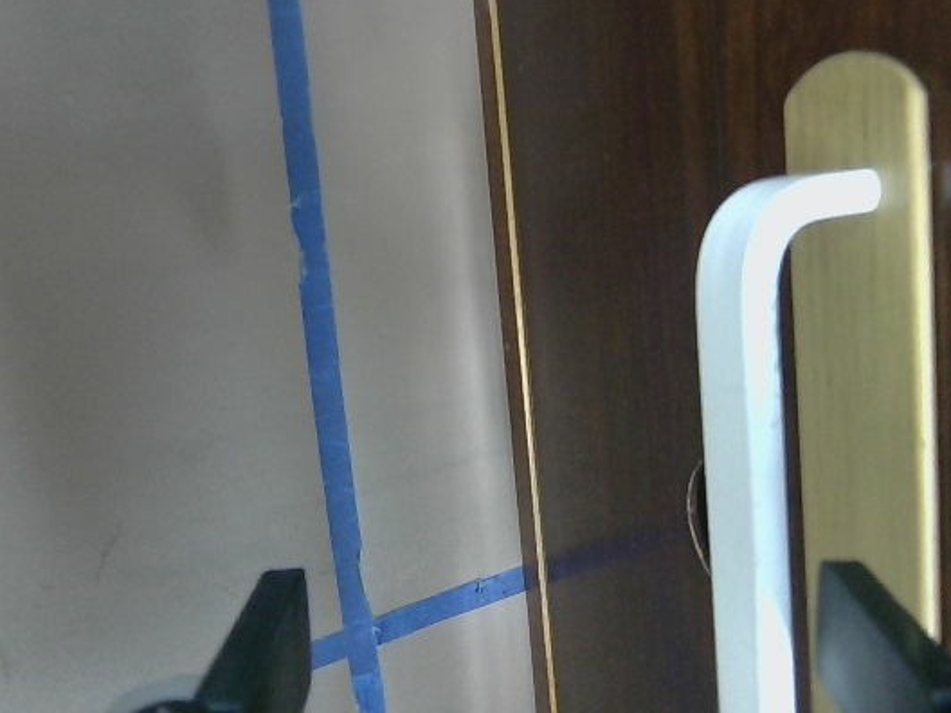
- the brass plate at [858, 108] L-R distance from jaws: right 52 mm
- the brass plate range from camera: 148 mm
